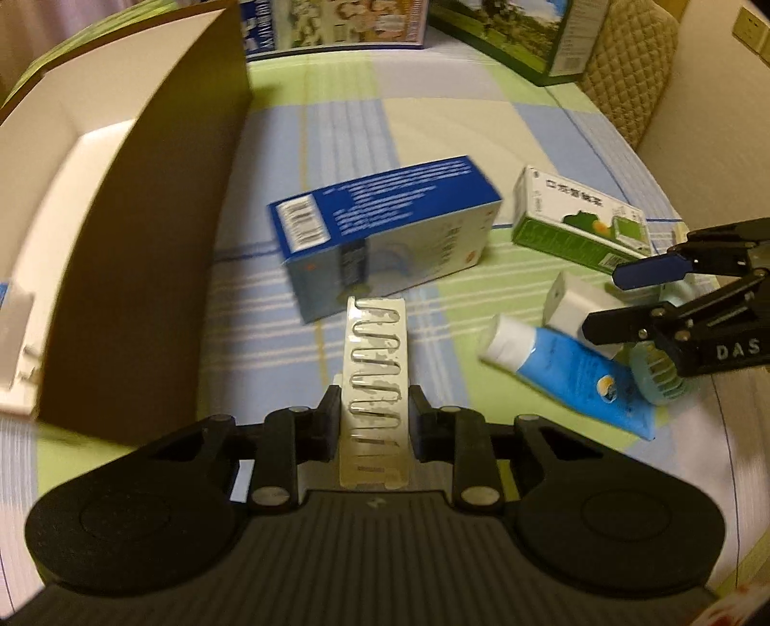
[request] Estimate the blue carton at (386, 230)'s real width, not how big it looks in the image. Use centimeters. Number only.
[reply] 5.9
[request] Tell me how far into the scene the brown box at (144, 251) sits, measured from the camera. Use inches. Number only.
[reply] 5.2
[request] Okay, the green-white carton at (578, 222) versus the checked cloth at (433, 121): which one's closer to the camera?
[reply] green-white carton
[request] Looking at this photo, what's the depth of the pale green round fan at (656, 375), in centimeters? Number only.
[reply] 17.3
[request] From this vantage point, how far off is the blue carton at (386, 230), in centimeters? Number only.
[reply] 16.4
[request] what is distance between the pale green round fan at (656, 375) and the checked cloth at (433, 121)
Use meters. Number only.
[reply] 0.283
